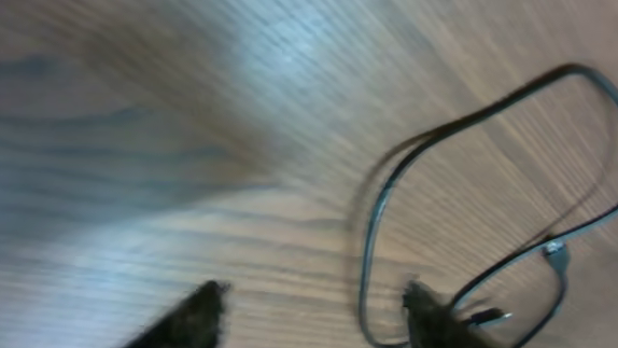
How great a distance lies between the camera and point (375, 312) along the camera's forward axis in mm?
234

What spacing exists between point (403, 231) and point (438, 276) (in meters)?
0.060

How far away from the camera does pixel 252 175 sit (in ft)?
0.513

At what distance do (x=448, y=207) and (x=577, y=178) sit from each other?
0.117 m

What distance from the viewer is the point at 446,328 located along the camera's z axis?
0.067 metres

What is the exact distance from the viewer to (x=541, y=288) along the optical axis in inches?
11.96

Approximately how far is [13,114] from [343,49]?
0.394ft

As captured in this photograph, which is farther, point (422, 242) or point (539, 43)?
point (422, 242)

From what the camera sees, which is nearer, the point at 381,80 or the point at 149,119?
the point at 149,119

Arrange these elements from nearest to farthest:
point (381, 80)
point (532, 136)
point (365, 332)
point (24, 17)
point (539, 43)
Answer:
point (24, 17) → point (381, 80) → point (539, 43) → point (532, 136) → point (365, 332)

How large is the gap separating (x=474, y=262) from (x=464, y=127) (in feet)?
0.374

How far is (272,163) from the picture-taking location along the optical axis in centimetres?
15.7

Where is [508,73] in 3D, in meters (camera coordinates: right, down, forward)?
(0.106, -0.053, 0.182)

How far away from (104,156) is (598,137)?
296 millimetres

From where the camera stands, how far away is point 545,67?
0.189m

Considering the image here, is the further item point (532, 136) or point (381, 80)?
point (532, 136)

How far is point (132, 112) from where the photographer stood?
0.129 meters

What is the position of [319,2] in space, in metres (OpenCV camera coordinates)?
(0.004, -0.066, 0.134)

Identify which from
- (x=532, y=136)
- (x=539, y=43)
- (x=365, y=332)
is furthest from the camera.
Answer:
(x=365, y=332)

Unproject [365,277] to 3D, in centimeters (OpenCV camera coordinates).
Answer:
(3.4, 6.3, 21.1)

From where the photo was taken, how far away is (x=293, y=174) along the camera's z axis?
0.536 feet

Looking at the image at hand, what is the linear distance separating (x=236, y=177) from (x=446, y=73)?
0.111 meters

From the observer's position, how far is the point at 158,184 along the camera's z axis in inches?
5.66
